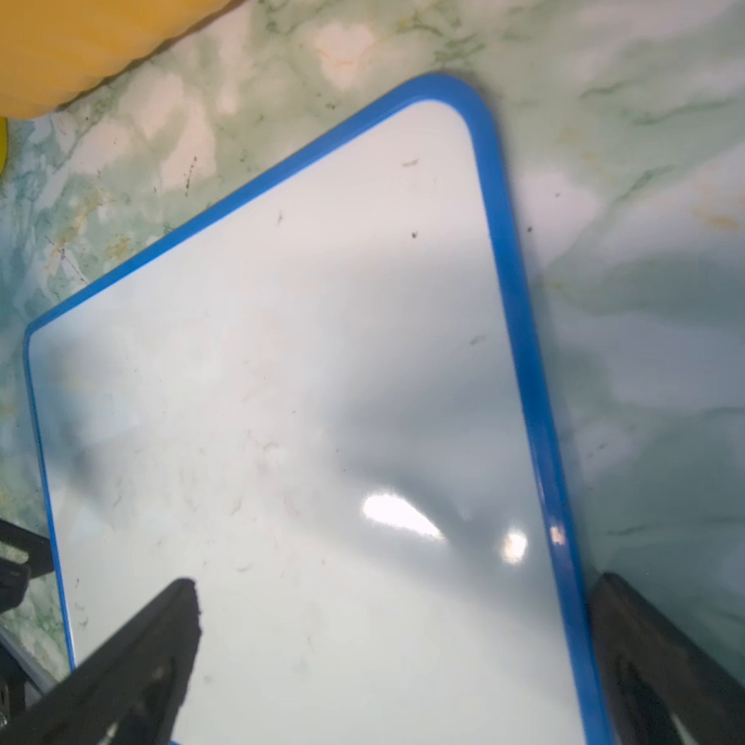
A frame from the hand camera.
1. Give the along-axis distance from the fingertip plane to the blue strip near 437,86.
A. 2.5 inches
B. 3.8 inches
A
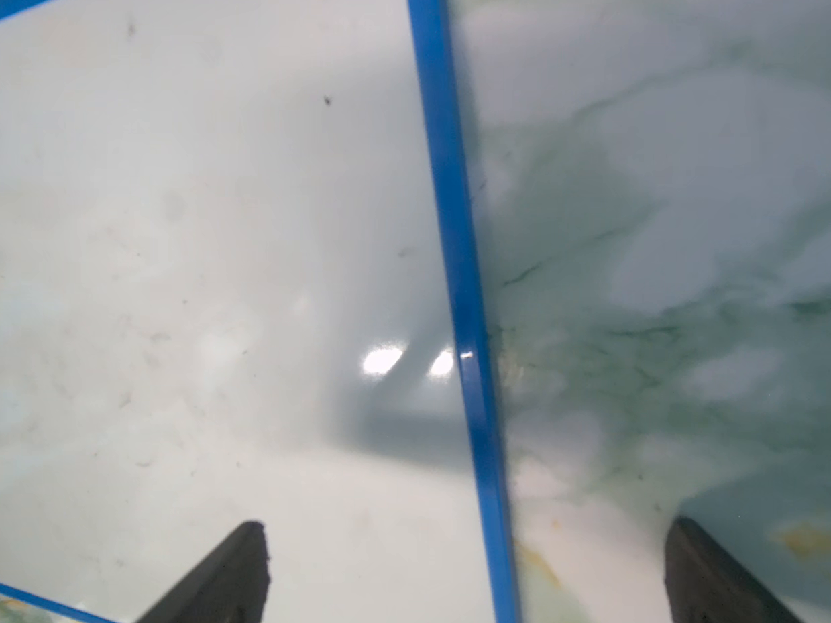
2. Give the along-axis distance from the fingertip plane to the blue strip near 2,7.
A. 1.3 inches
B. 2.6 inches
B
